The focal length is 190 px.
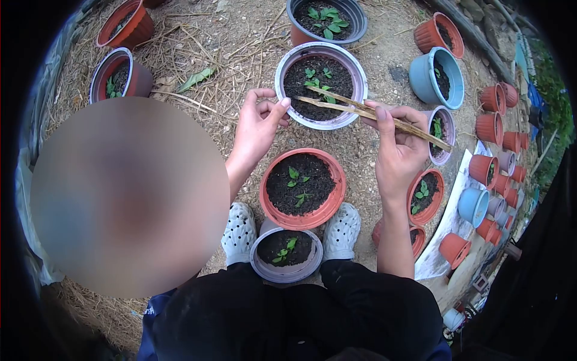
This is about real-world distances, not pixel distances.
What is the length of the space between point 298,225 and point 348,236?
21.1 centimetres

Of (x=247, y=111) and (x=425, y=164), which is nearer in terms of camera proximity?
(x=247, y=111)

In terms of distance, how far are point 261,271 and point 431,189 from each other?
56.3cm

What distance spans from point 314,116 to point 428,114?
12.39 inches

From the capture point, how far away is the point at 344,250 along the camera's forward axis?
0.504m

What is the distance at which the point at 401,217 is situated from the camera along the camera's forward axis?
0.264 m

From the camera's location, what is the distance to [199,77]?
35.8cm

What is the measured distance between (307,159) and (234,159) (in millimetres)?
164

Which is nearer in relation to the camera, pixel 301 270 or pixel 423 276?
pixel 301 270

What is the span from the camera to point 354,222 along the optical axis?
531mm

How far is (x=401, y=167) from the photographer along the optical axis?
0.211m

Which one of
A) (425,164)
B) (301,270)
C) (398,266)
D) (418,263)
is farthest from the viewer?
(418,263)

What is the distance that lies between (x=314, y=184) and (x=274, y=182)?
8.8 centimetres

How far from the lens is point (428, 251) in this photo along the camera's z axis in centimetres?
71.9

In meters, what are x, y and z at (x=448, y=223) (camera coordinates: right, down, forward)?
(0.767, 0.195, 0.700)

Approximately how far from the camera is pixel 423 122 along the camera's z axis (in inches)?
6.76

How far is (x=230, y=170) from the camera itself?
0.274 metres

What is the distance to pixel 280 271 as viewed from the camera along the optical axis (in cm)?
45.9

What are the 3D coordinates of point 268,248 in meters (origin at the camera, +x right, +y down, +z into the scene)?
(-0.076, 0.161, 0.454)

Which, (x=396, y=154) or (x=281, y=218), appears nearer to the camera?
(x=396, y=154)

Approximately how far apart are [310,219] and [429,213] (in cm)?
41.8

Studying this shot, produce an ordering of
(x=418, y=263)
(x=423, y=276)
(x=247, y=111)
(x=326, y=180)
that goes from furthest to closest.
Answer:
1. (x=423, y=276)
2. (x=418, y=263)
3. (x=326, y=180)
4. (x=247, y=111)

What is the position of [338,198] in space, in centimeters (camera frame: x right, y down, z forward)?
(8.8, 2.9, 39.9)
